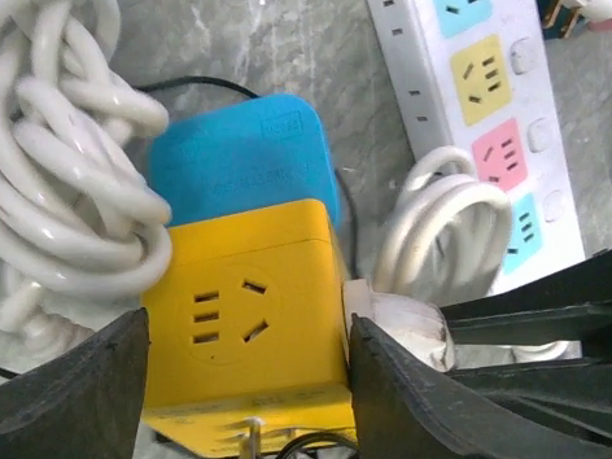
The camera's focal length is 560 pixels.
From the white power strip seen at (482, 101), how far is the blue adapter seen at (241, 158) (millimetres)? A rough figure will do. 143 mm.
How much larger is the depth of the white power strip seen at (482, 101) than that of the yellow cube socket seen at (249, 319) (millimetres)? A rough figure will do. 134 mm.
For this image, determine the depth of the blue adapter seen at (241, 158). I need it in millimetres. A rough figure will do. 187 mm.
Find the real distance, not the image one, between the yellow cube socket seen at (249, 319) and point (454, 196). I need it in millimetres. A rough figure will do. 89 mm.
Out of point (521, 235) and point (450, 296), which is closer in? Point (450, 296).
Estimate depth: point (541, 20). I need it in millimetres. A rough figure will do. 294 mm.
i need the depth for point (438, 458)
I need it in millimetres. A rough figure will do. 67 mm.
